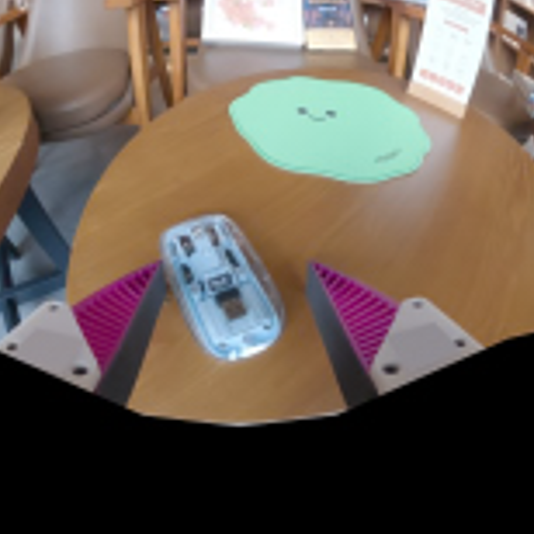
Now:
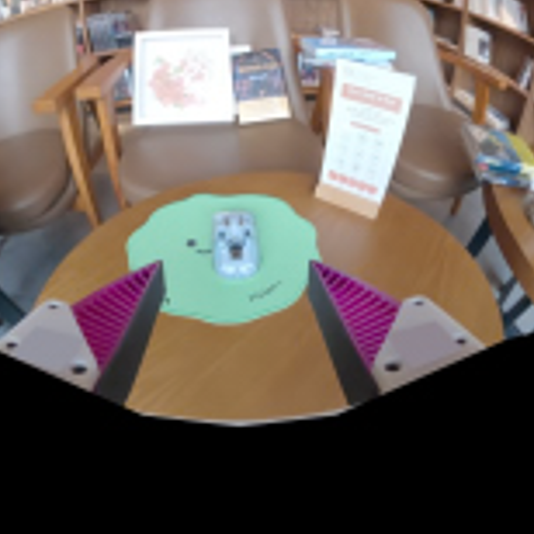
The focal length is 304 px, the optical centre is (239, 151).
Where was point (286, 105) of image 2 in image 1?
[352, 38]
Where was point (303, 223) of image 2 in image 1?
[404, 109]
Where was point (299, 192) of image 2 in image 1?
[393, 87]
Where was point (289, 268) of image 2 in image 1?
[402, 140]
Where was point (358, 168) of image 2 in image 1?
[448, 66]
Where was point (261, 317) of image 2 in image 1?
[389, 176]
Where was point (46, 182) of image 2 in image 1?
[105, 85]
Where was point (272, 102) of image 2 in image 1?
[339, 33]
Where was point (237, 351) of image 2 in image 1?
[373, 208]
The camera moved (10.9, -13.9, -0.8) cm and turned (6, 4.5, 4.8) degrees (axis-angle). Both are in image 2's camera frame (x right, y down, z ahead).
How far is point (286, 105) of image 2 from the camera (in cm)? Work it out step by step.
Match in image 1: (352, 38)
Lens distortion: too large to triangulate
Depth ≈ 88.9 cm
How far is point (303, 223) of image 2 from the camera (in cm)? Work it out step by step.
Match in image 1: (404, 109)
Lens distortion: too large to triangulate
Depth ≈ 41.7 cm
